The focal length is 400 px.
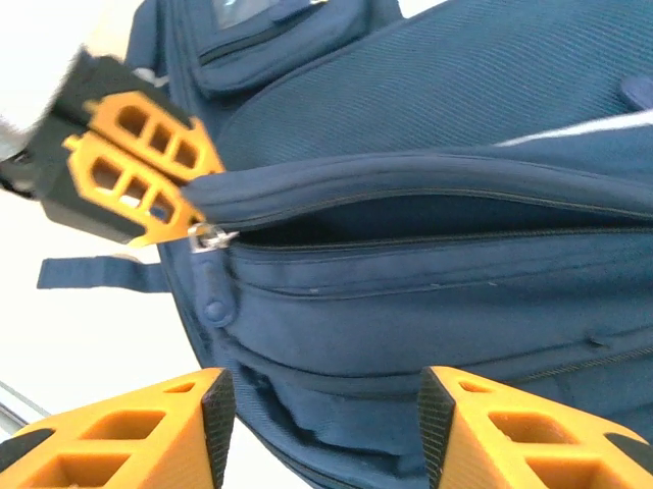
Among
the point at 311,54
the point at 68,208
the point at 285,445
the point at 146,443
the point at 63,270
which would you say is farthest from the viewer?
the point at 63,270

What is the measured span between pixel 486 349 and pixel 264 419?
0.299 feet

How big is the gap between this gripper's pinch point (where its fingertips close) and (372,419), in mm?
65

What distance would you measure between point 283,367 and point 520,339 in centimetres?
8.4

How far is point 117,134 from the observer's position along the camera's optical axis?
13.5 cm

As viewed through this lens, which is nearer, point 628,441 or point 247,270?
point 628,441

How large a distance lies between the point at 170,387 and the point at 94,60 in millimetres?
111

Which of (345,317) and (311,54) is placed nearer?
(345,317)

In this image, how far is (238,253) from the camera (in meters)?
0.145

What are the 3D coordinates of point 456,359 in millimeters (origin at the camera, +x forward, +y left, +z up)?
(136, -45, -40)

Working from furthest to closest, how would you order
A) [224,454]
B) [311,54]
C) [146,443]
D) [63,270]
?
[63,270] > [311,54] > [224,454] > [146,443]

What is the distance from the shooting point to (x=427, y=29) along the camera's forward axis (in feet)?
0.640

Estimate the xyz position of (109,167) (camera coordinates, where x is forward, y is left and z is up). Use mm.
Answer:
(136, 73, 25)

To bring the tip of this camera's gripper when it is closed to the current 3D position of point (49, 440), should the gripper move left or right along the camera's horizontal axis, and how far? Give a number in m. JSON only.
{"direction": "left", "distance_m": 0.043}

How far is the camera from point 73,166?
0.413ft

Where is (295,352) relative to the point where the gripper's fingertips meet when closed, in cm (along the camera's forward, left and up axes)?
(5.2, 1.1, -0.6)

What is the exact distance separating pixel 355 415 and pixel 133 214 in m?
0.109

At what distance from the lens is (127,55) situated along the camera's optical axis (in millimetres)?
324

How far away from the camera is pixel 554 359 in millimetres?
134

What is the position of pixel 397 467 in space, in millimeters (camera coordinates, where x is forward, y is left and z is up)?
(151, -28, -85)

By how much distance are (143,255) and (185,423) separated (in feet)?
0.836

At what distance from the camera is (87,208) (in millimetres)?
131

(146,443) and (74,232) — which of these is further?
(74,232)

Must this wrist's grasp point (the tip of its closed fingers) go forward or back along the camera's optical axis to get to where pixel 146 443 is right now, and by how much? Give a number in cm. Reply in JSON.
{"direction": "back", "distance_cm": 3.3}

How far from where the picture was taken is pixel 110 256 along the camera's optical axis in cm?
30.1

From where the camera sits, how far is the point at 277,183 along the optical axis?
13.2 cm
